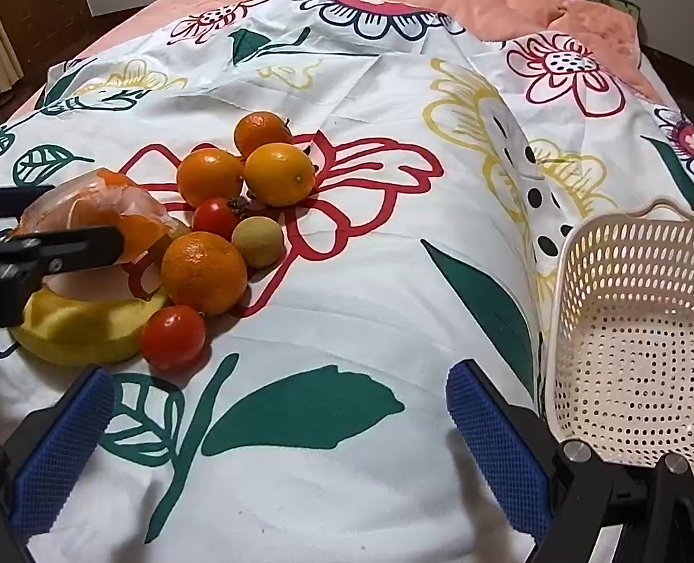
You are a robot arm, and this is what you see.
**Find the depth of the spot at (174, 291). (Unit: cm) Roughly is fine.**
17 centimetres

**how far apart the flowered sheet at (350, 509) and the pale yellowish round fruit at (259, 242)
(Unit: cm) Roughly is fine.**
13 centimetres

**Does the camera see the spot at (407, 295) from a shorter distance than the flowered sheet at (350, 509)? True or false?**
False

